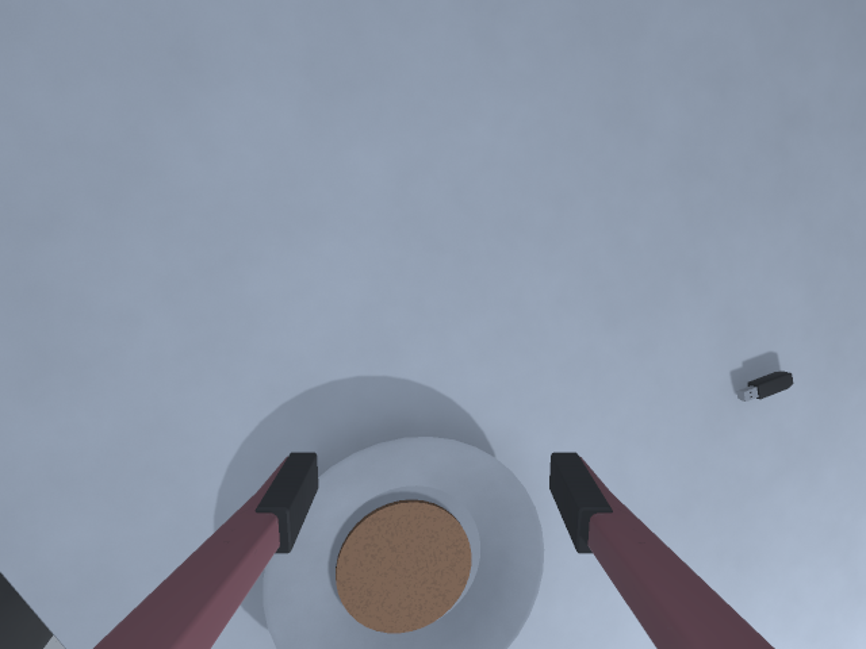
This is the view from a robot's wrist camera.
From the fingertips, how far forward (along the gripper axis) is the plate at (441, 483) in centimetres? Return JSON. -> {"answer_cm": 15.8}
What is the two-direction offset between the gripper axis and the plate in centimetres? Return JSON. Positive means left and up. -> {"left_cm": -0.5, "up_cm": -9.6}
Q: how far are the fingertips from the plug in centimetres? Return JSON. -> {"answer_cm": 33.5}
